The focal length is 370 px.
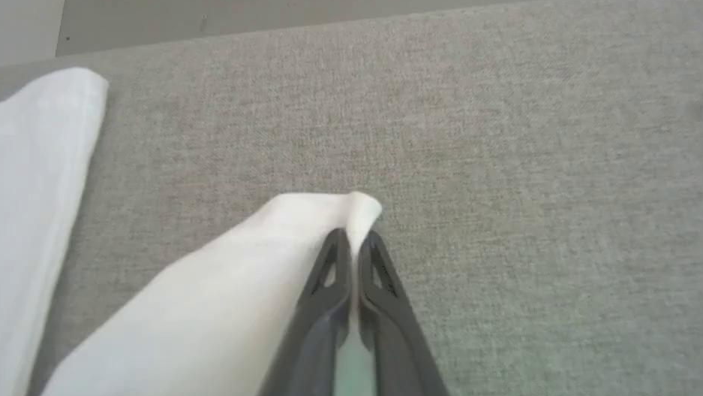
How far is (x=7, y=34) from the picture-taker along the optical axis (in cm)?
47.7

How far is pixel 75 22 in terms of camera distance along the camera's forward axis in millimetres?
577

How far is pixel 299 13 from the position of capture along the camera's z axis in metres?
0.550

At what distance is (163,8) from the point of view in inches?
22.41

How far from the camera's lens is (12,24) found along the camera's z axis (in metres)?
0.485

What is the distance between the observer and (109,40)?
0.564 m

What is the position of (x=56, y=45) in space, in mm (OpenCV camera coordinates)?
(-475, -246, 568)

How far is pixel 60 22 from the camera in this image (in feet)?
1.893

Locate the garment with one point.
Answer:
[190,333]

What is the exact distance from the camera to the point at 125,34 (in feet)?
1.850
